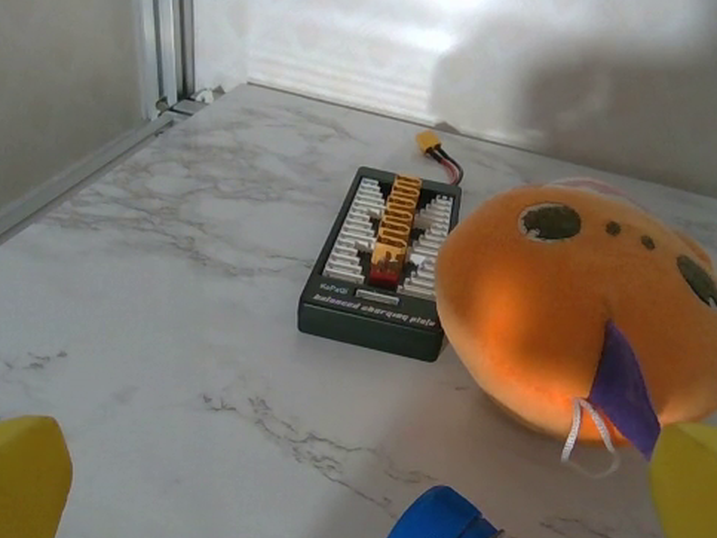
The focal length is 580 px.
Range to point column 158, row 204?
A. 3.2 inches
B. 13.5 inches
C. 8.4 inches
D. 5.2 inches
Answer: B
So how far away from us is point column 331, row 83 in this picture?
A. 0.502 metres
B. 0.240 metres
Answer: A
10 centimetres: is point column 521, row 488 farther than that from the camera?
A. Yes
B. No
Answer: A
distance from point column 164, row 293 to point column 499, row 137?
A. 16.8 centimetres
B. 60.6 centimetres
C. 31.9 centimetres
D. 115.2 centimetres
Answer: C
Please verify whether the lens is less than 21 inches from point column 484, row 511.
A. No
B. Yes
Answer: B
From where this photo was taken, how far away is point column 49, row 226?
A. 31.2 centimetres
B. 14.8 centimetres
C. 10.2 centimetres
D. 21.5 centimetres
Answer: A
